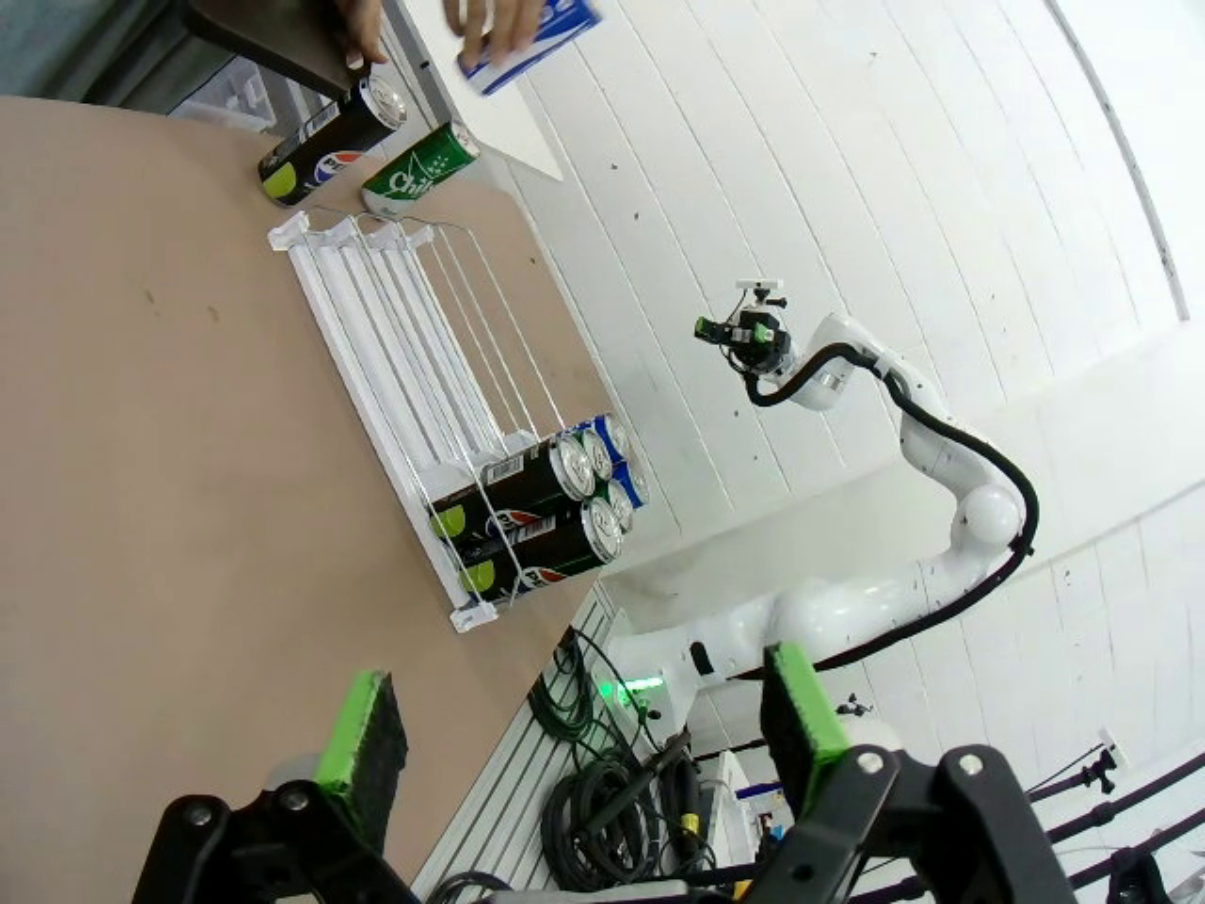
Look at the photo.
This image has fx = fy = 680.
> Can you tell whether the black can @ (575, 541) is broader than 0.074 metres?
nope
> Measure longest side of the black can @ (575, 541). Give it in m.
0.142 metres
> Of the white rack and the black can @ (575, 541), which lies nearer to the camera?
the black can
